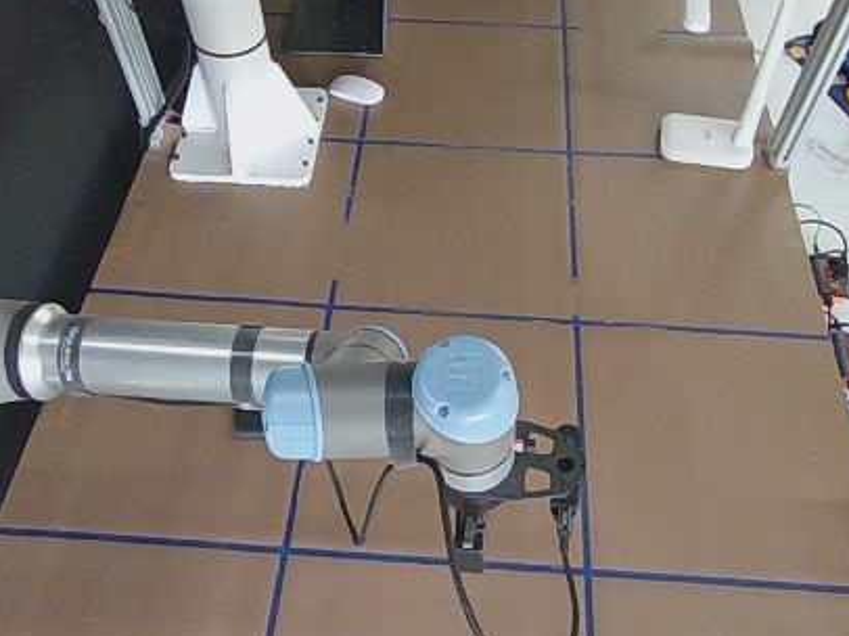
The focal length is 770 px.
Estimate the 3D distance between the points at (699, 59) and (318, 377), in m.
1.38
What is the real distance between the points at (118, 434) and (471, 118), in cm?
87.6
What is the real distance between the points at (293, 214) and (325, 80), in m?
0.38
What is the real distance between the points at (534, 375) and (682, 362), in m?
0.23
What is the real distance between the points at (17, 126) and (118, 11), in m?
0.26
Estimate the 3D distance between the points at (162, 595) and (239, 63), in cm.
84.6
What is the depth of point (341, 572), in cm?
100.7
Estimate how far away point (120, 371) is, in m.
0.72
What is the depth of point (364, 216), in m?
1.37
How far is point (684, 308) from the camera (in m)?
1.25
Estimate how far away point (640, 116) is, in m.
1.52
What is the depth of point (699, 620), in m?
0.97
